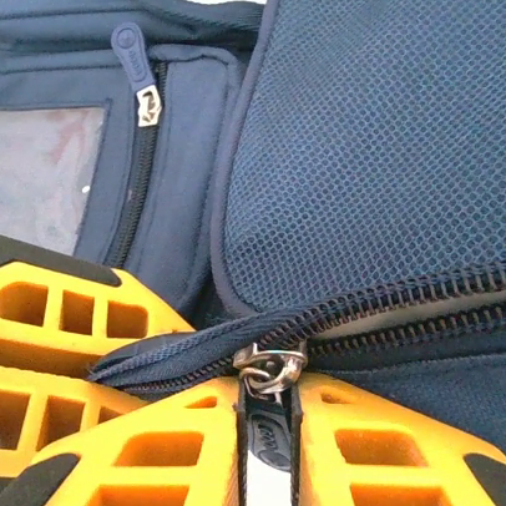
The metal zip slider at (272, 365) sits 0.8 centimetres from the gripper's fingertips.
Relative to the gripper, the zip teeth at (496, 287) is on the right.
